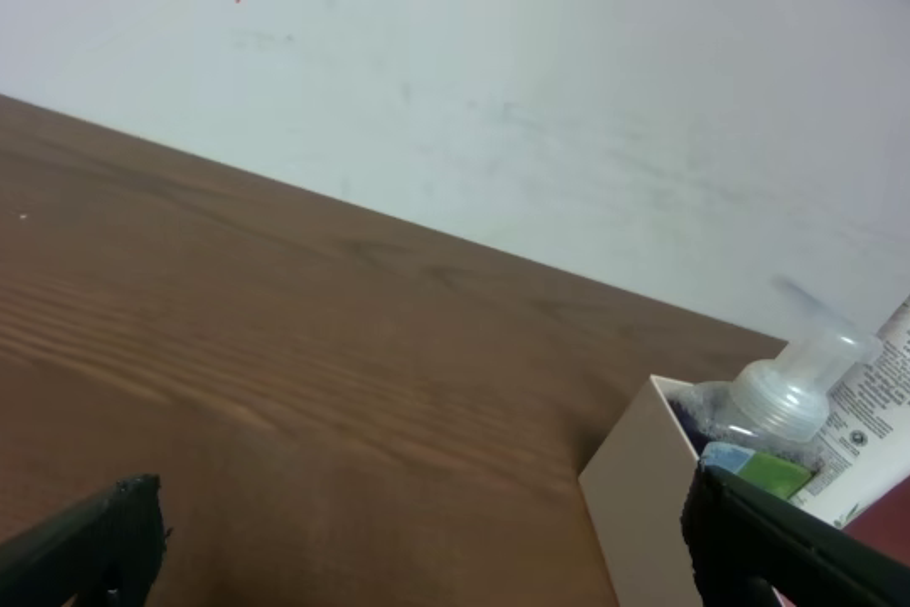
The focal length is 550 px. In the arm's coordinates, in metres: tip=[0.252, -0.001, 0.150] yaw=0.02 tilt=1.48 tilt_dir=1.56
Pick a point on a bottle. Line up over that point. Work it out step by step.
Bottle: pixel (782, 392)
Where the gripper would land: below the picture
Error right in the picture ≈ 0.200 m
Error up in the picture ≈ 0.137 m
Picture right, in the arm's axes = (cos(yaw), sin(yaw)) = (cos(0.02), sin(0.02)) = (1.000, 0.020)
Picture up, in the arm's axes = (-sin(yaw), cos(yaw)) = (-0.020, 1.000)
Move = error right * picture right + error up * picture up = 0.200 * (1.000, 0.020) + 0.137 * (-0.020, 1.000) = (0.197, 0.141) m
New position = tip + move = (0.252, -0.001) + (0.197, 0.141) = (0.449, 0.140) m
Length of the move = sqrt(0.197^2 + 0.141^2) = 0.242 m
Lined up already (within 0.02 m)? 0.242 >= 0.02, so no
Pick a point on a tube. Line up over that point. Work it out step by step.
Tube: pixel (890, 405)
Where the gripper would land: below the picture
Error right in the picture ≈ 0.262 m
Error up in the picture ≈ 0.142 m
Picture right, in the arm's axes = (cos(yaw), sin(yaw)) = (cos(0.02), sin(0.02)) = (1.000, 0.020)
Picture up, in the arm's axes = (-sin(yaw), cos(yaw)) = (-0.020, 1.000)
Move = error right * picture right + error up * picture up = 0.262 * (1.000, 0.020) + 0.142 * (-0.020, 1.000) = (0.259, 0.147) m
New position = tip + move = (0.252, -0.001) + (0.259, 0.147) = (0.511, 0.146) m
Length of the move = sqrt(0.259^2 + 0.147^2) = 0.298 m
Lined up already (within 0.02 m)? 0.298 >= 0.02, so no
